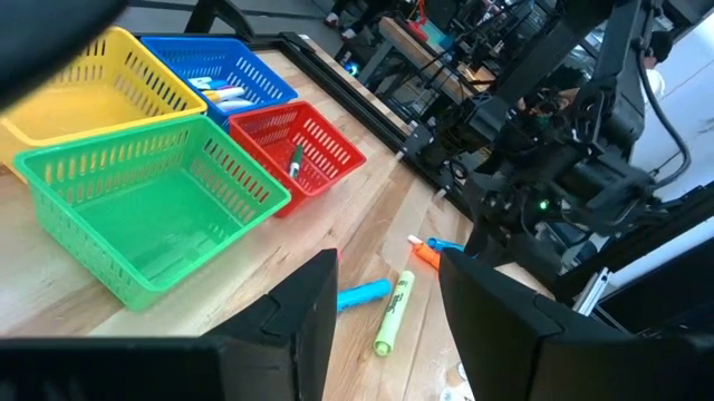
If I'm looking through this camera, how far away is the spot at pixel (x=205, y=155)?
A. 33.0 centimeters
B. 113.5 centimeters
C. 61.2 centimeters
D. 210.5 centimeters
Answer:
A. 33.0 centimeters
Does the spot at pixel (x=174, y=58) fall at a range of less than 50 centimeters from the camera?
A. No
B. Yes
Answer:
B. Yes
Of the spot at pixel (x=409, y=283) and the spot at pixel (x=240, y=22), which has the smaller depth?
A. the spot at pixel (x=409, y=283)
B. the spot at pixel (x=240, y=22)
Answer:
A. the spot at pixel (x=409, y=283)
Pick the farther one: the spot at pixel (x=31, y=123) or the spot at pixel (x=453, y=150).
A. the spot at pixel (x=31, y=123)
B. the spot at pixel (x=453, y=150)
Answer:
B. the spot at pixel (x=453, y=150)
